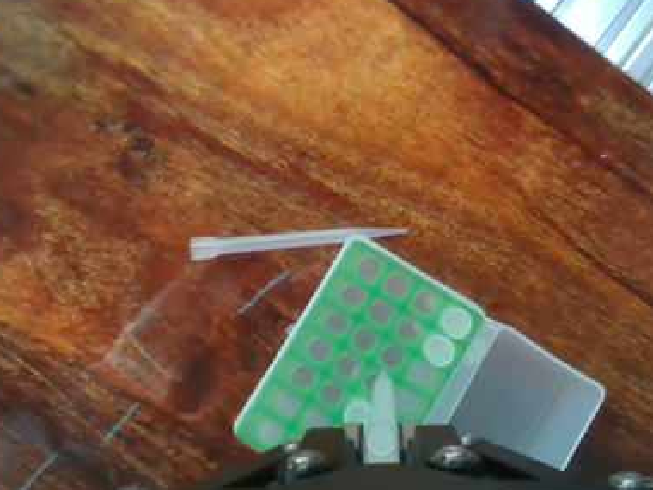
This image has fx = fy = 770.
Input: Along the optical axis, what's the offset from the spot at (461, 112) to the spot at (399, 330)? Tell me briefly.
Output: Estimated -131 mm.
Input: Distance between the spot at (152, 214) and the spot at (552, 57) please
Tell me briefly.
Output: 303 mm or so.
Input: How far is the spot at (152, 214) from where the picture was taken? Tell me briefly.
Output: Approximately 550 mm.
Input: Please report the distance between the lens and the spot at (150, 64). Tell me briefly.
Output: It's about 549 mm away.
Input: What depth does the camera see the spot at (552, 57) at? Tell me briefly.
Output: 541 mm.
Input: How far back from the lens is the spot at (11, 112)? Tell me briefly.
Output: The depth is 552 mm.
